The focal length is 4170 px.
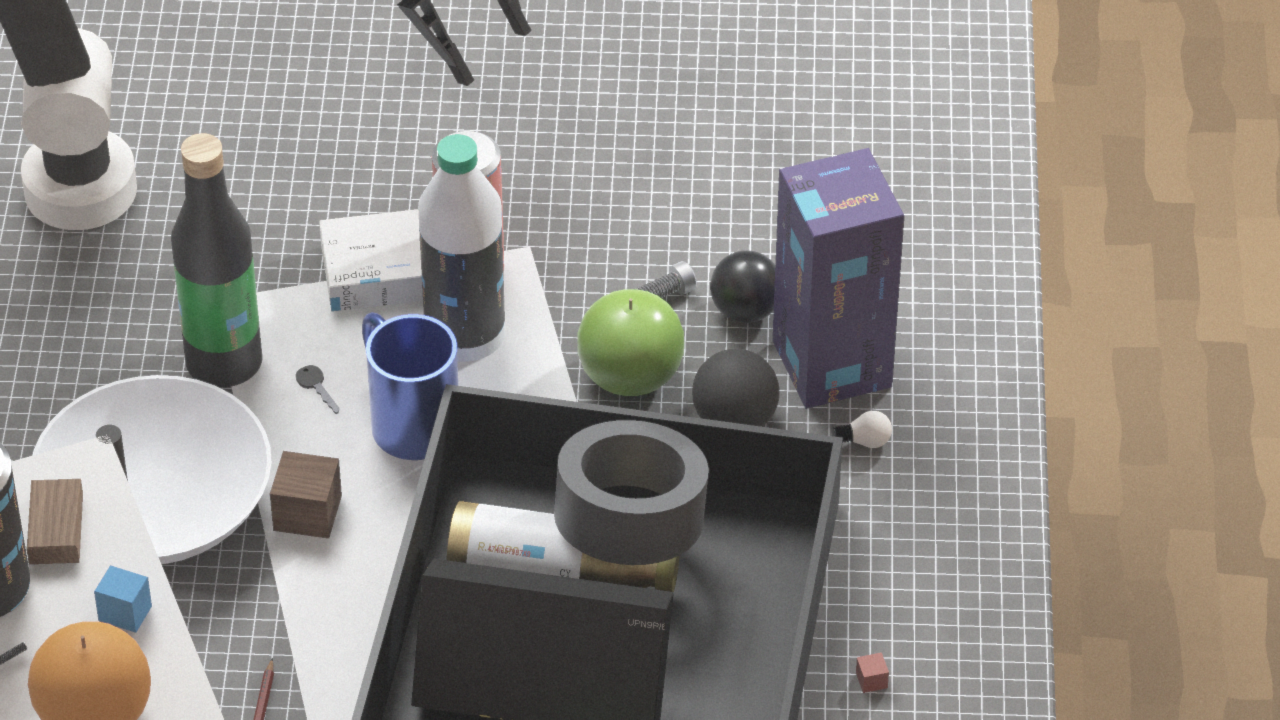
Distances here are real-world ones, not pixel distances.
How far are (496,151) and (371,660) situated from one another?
461 mm

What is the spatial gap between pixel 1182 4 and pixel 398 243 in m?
1.706

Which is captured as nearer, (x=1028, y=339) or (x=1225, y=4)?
(x=1028, y=339)

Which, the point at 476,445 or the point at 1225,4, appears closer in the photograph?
the point at 476,445

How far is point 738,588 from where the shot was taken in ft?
10.104

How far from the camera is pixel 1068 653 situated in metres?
4.118

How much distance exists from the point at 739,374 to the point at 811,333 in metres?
0.062

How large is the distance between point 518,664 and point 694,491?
0.181 meters

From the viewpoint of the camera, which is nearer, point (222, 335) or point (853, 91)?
point (222, 335)

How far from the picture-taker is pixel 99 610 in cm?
268.4

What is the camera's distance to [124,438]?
3159 mm

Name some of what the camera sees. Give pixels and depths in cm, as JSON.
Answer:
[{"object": "ball", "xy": [744, 286], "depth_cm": 322.4}, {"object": "mug", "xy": [407, 379], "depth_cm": 310.2}]

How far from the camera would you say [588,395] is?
3.214m

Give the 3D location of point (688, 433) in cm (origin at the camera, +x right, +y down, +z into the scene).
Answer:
(3.6, 5.5, 310.2)

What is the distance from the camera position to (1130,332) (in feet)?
14.462

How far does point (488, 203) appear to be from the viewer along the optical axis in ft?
10.282

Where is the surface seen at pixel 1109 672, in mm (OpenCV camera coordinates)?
(462, 308, 4102)

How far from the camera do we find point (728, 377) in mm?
3141
